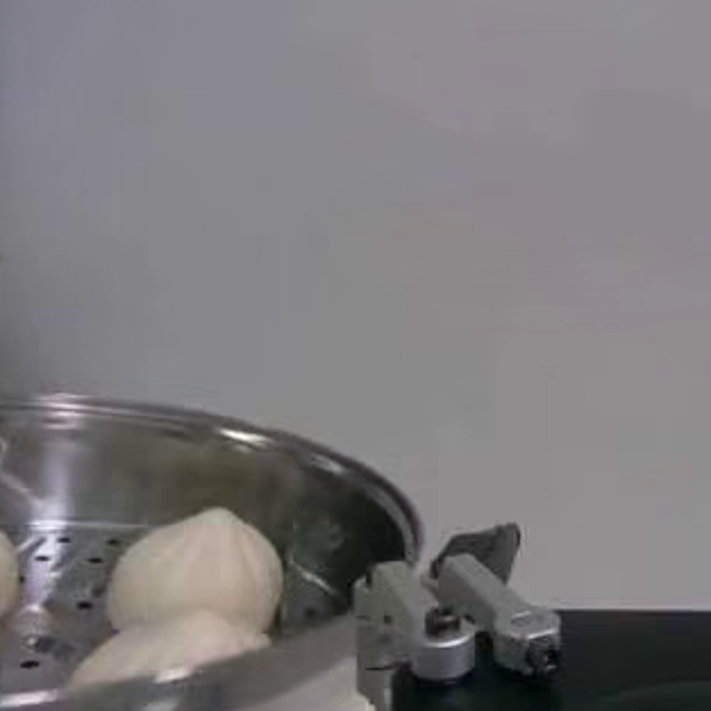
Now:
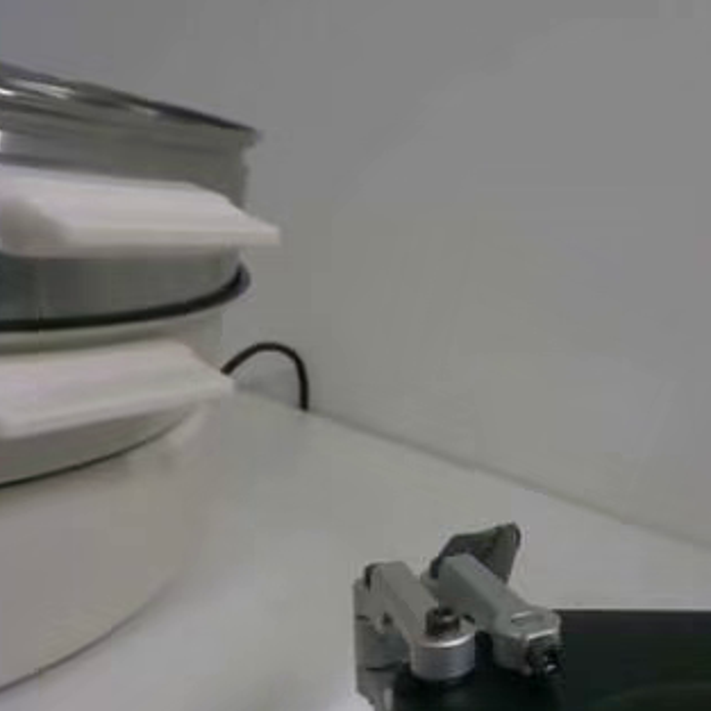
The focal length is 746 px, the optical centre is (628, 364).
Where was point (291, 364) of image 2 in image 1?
hidden
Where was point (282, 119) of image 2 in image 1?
[456, 407]
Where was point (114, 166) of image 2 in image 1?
[284, 678]
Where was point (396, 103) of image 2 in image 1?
[565, 407]
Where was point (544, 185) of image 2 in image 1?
out of view
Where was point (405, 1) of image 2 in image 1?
[581, 311]
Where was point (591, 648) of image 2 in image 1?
on the gripper
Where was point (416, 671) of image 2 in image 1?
on the gripper
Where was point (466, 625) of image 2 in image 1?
on the gripper
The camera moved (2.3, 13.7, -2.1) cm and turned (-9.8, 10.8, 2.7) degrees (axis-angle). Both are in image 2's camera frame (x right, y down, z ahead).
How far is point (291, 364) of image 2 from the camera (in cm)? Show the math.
Same point in image 1: hidden, so can't triangulate
Estimated depth ≈ 60.9 cm
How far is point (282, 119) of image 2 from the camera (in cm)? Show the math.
Same point in image 1: (456, 407)
Lens distortion: small
With the camera's turn undone = (456, 407) rotated by (9.8, -10.8, -2.7) degrees = (297, 289)
Disparity in y = 289 − 119 = 170 px
Pixels from centre = 289 − 364 = -75 px
Depth = (focal length × move down − pixels from centre × move ahead) ÷ disparity = (746 × 13.7 − (-75) × (-2.1)) ÷ 170 = (10220.2 − 157.5) ÷ 170 = 10062.7 ÷ 170 = 59.2 cm
